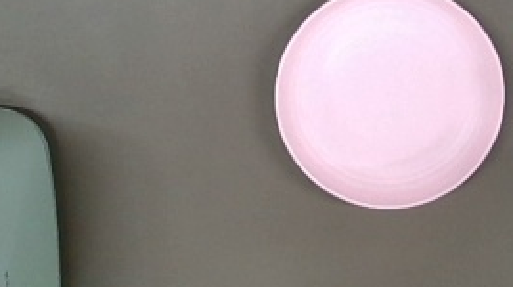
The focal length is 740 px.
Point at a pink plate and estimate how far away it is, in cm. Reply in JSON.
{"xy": [389, 79], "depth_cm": 66.2}
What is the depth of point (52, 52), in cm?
66.7
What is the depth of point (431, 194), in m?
0.652
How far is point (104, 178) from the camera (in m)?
0.680
